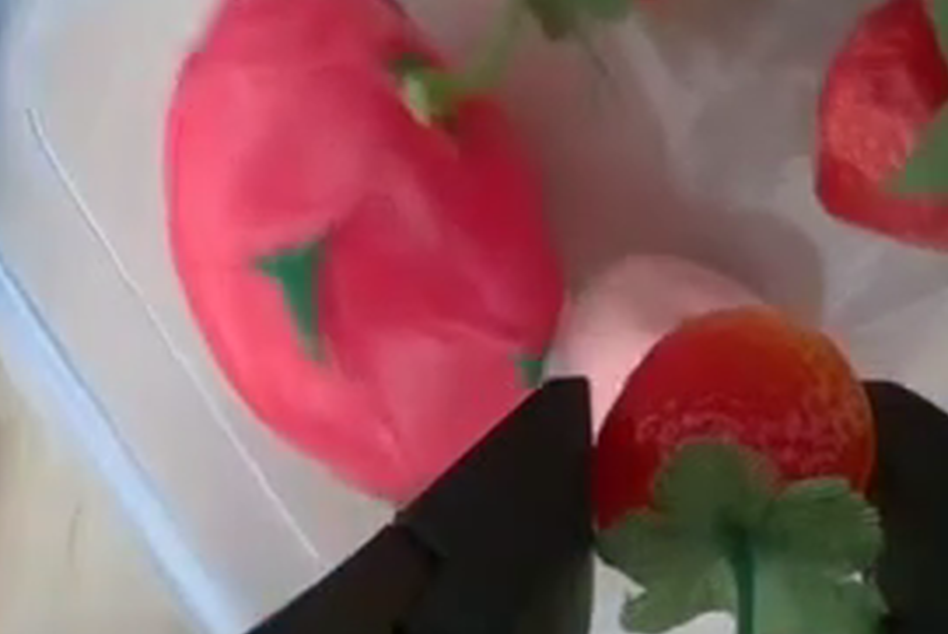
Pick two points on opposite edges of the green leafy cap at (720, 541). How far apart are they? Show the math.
Real size ≈ 2.1 cm
Edges: (611, 527), (872, 561)
Size in the image = √((872 − 611)² + (561 − 527)²) = 263 px
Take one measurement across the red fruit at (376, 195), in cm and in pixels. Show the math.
Real size ≈ 4.4 cm
Edges: (214, 350), (478, 99)
Size in the image = √((478 − 214)² + (350 − 99)²) = 364 px
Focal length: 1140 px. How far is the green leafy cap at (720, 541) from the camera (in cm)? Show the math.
Distance from the camera = focal length × real size / size in the image = 1140 × 2.1 / 263 = 9.1 cm
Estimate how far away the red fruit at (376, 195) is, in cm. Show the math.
Distance from the camera = focal length × real size / size in the image = 1140 × 4.4 / 364 = 13.8 cm
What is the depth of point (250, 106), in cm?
12.8
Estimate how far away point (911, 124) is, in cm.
11.4
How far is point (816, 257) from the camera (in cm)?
15.4
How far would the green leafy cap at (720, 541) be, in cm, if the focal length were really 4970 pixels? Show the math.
Distance from the camera = focal length × real size / size in the image = 4970 × 2.1 / 263 = 39.7 cm
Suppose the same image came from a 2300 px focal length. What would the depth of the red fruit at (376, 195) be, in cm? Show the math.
Distance from the camera = focal length × real size / size in the image = 2300 × 4.4 / 364 = 27.8 cm
